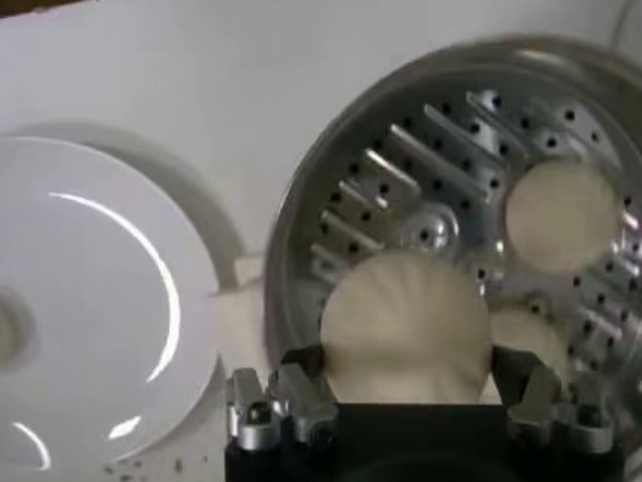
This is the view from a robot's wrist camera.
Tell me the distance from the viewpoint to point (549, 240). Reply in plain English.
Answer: It's 12.1 inches away.
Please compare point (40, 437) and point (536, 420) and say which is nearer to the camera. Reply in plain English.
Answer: Should be point (536, 420).
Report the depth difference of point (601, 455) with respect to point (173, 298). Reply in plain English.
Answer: About -14.6 inches.
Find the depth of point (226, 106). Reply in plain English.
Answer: The depth is 18.8 inches.
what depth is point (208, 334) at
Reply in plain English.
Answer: Depth: 19.9 inches.
